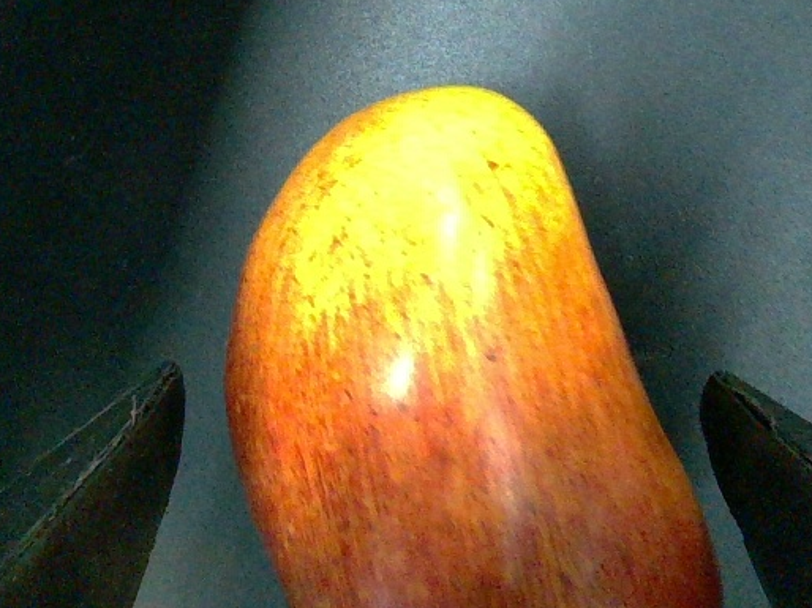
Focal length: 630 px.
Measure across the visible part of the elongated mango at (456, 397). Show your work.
Physical size ≈ 5.4 cm
Edges: (241, 482), (622, 332)
Size in pixels = √((622 − 241)² + (482 − 332)²) = 409 px
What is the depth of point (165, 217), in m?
0.13
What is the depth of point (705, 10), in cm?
10.9
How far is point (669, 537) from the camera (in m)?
0.07
